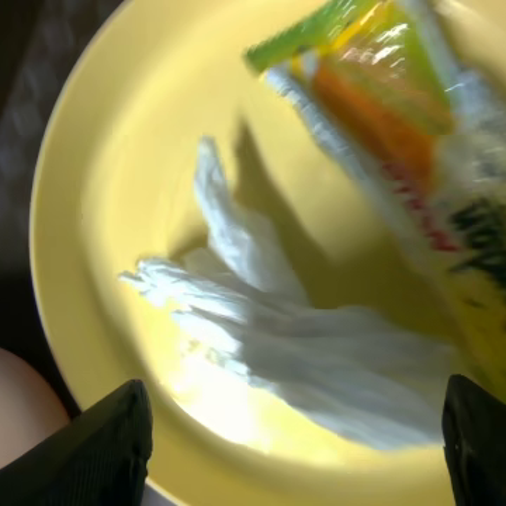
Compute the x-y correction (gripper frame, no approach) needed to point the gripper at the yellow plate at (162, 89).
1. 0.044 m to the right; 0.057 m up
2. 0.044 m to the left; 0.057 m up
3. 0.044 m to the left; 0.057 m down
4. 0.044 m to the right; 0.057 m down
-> 2. 0.044 m to the left; 0.057 m up
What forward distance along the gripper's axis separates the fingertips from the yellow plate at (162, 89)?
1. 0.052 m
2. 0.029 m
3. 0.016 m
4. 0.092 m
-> 4. 0.092 m
